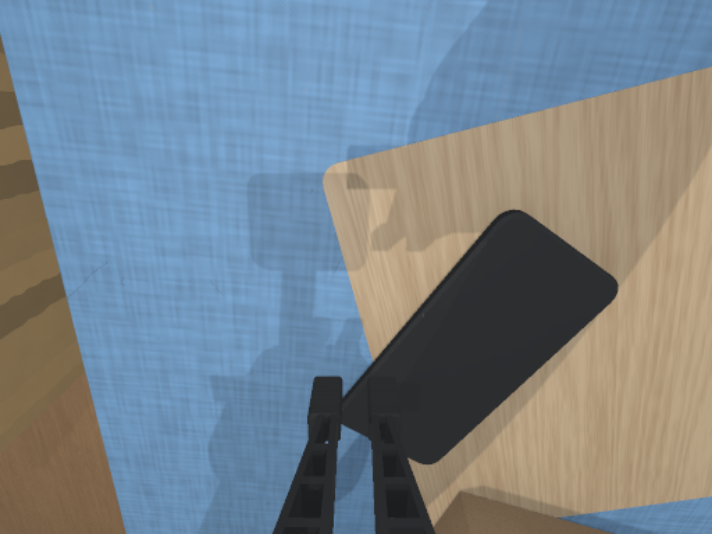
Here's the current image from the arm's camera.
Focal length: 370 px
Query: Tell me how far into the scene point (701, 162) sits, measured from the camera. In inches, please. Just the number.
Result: 7
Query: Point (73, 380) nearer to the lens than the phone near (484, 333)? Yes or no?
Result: No.
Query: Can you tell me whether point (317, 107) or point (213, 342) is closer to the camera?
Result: point (317, 107)
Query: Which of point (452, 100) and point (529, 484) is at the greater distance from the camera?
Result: point (529, 484)
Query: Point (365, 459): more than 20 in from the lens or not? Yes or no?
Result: No.
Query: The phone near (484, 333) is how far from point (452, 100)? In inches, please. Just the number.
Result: 5
